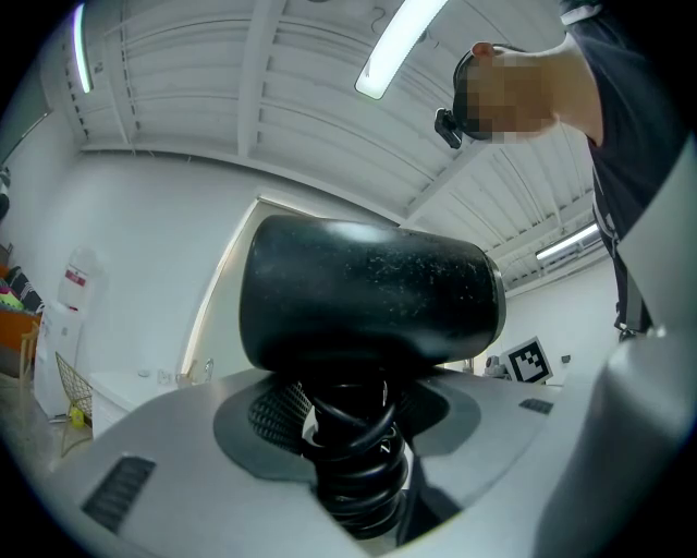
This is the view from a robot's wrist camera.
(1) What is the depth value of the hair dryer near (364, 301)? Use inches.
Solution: 2.6 inches
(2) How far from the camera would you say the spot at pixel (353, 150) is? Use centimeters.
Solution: 145.6 centimeters
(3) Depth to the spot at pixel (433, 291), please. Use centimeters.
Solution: 7.2 centimeters
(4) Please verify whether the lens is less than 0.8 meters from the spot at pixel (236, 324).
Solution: no
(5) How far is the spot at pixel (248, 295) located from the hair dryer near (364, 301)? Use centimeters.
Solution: 4.9 centimeters
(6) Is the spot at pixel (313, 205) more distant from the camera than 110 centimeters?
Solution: yes
